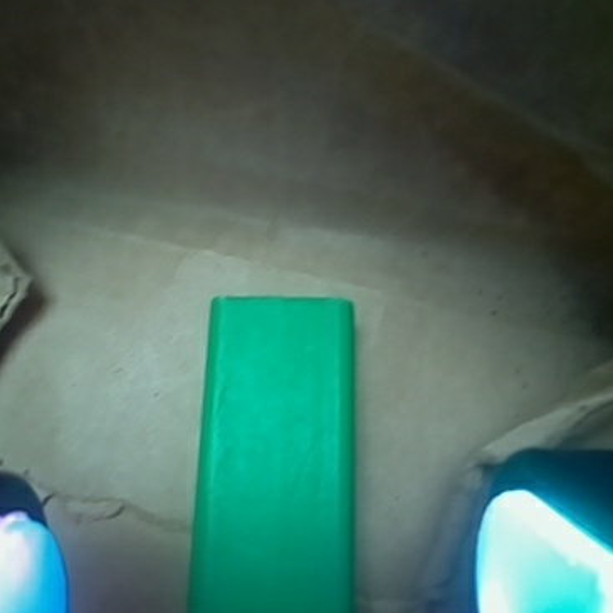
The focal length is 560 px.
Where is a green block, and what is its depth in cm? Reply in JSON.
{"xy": [272, 533], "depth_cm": 10.1}
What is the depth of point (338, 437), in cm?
10.5
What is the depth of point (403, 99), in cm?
11.1
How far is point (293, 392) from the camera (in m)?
0.108
